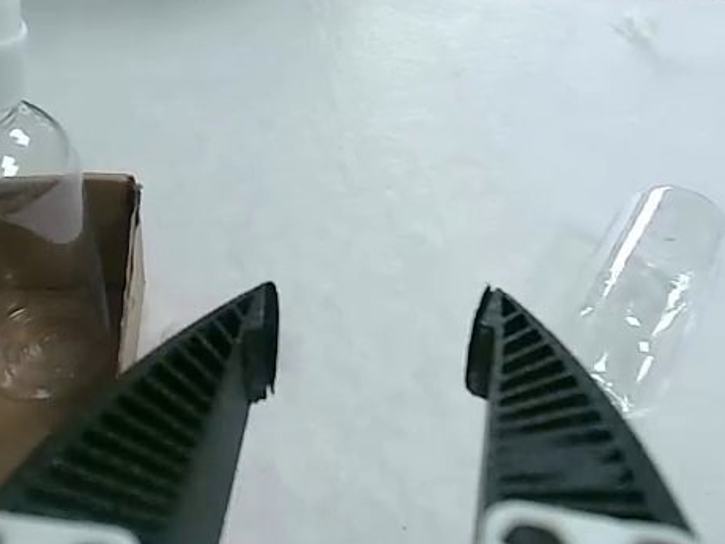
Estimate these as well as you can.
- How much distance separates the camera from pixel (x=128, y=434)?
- 9.4 centimetres
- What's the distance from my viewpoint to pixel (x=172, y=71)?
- 34.6 centimetres
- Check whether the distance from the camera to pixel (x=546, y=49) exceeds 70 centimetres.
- no
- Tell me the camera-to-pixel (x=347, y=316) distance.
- 26.3 centimetres
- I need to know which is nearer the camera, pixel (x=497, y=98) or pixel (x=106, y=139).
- pixel (x=106, y=139)
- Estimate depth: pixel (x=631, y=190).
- 33.4 centimetres
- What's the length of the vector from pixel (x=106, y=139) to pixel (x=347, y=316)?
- 13.9 centimetres
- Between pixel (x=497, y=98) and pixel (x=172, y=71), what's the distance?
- 16.6 centimetres
